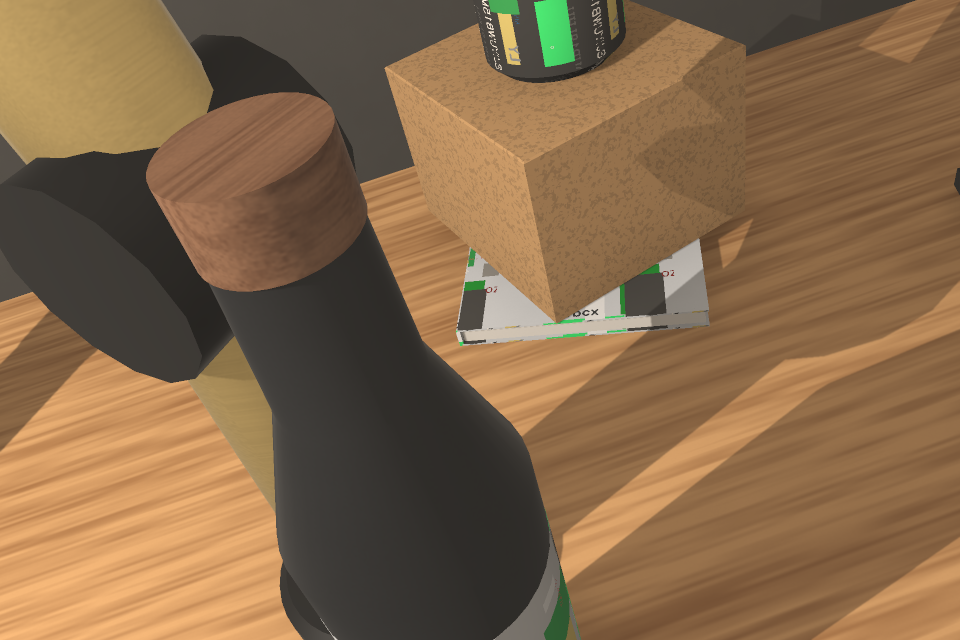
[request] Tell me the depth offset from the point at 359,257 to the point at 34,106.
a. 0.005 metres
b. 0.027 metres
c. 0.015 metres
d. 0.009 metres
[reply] b.
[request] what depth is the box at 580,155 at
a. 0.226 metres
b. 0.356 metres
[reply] b.
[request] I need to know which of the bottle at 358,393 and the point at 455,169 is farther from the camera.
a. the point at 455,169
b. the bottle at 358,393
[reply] a.
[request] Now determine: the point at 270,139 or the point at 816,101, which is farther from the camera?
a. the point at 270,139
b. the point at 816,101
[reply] b.
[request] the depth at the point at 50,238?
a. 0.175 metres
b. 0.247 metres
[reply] a.
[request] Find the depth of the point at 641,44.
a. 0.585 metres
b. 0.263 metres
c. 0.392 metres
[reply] c.
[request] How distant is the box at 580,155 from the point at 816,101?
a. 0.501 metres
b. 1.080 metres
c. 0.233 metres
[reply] c.
